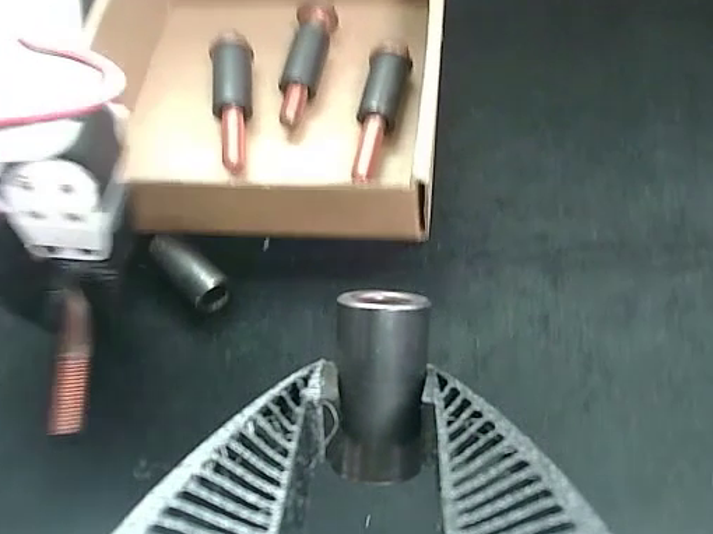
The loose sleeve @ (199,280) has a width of 0.7 inches.
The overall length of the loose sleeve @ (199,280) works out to 1.6 inches.
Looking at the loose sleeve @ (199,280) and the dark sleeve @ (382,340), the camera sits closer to the dark sleeve.
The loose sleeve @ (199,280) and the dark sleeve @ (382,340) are 5.9 inches apart.
